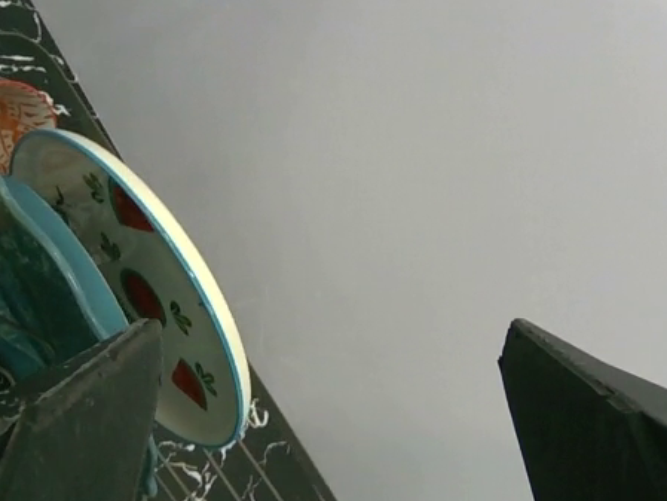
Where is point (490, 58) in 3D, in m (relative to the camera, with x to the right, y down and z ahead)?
(0.117, -0.143, 0.433)

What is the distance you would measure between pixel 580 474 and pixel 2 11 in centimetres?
58.2

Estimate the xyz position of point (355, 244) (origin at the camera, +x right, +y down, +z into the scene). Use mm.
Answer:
(20, -5, 513)

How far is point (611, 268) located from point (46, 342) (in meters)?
0.396

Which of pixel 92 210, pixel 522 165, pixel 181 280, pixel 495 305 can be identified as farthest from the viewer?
pixel 495 305

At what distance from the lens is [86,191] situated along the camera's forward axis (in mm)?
317

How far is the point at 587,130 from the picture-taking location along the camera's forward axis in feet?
1.397

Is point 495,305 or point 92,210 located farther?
point 495,305

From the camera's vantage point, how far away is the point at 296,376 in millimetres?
575

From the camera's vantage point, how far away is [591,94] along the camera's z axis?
1.372 ft

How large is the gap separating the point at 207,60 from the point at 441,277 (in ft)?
0.907

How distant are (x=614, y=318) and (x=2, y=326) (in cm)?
43.4

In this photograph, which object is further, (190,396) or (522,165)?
(522,165)

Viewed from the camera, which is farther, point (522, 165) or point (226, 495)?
point (226, 495)

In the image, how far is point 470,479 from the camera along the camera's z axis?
21.48 inches

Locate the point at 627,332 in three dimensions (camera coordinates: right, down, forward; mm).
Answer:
(234, 65, 458)

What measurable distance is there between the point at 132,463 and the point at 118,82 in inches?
19.33

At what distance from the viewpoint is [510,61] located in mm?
429

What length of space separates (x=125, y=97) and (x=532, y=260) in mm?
394

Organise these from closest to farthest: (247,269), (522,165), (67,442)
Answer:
(67,442) → (522,165) → (247,269)

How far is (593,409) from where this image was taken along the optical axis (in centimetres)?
9.3

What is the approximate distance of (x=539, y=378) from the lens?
11.9 centimetres

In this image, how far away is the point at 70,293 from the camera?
0.684ft
